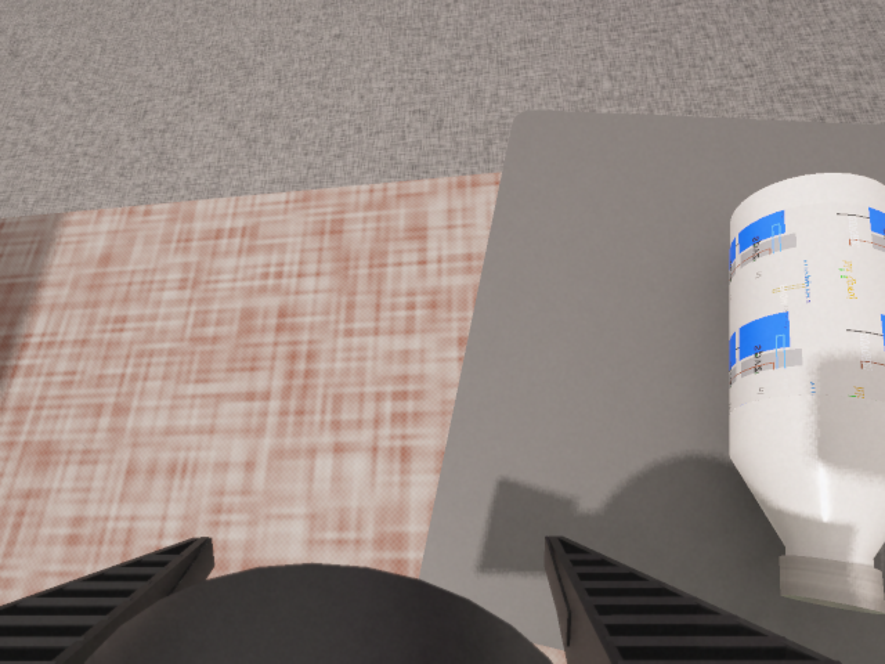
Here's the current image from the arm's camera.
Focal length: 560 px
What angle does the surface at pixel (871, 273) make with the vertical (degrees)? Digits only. 76
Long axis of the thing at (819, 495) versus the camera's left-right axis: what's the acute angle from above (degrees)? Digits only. 78
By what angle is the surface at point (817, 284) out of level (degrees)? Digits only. 19
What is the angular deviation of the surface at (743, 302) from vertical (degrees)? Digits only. 15
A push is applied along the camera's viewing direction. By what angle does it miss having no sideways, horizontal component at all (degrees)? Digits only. 26
